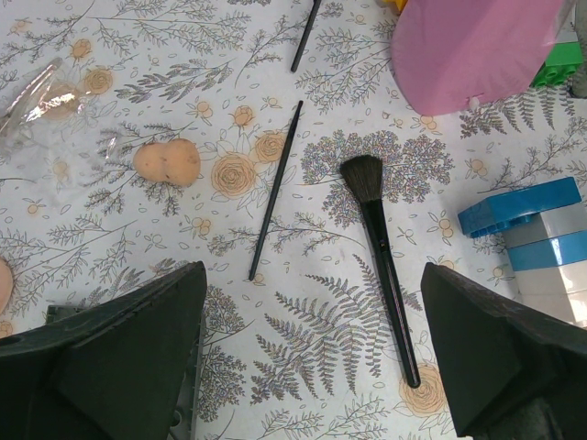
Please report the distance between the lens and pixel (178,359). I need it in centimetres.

12.4 centimetres

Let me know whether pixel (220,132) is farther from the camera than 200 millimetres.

yep

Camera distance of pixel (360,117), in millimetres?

351 millimetres

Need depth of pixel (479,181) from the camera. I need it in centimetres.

33.2 centimetres

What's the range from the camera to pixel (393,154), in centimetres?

34.2 centimetres

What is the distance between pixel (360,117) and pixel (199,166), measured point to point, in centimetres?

14.8 centimetres

